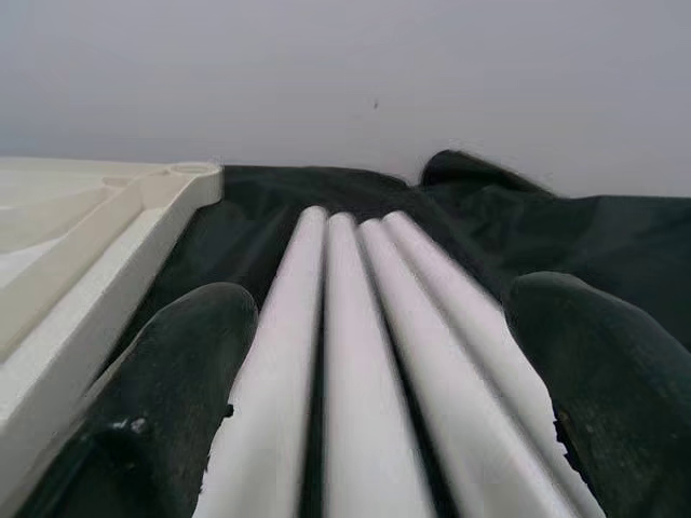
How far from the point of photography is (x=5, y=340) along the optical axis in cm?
20.8

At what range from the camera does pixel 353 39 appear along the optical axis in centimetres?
52.7

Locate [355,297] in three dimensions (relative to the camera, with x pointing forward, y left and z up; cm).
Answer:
(24.7, -0.5, -2.6)

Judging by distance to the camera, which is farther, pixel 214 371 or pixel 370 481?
pixel 370 481

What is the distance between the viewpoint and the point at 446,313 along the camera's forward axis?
239mm

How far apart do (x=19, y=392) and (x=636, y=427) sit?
206 mm

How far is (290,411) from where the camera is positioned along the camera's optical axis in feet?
0.538

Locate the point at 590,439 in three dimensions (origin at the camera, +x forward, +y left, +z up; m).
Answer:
(0.069, -0.038, -0.030)

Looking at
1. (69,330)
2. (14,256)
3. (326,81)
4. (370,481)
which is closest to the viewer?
(370,481)

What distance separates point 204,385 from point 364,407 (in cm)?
10.7

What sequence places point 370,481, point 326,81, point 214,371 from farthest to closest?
point 326,81
point 370,481
point 214,371

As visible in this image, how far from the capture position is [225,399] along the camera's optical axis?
0.267 feet

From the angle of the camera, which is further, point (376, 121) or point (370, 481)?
point (376, 121)

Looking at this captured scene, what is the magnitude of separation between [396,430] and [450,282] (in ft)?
0.393

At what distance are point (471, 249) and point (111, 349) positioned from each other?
0.278 meters

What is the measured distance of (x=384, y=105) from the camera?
0.558 metres

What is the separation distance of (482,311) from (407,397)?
0.064m

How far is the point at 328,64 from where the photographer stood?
1.770 ft

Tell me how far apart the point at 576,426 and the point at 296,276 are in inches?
7.92

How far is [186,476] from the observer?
0.066m

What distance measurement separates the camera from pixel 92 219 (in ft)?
1.054

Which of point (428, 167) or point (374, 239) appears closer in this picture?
point (374, 239)

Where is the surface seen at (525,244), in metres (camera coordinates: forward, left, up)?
(0.391, -0.160, 0.005)
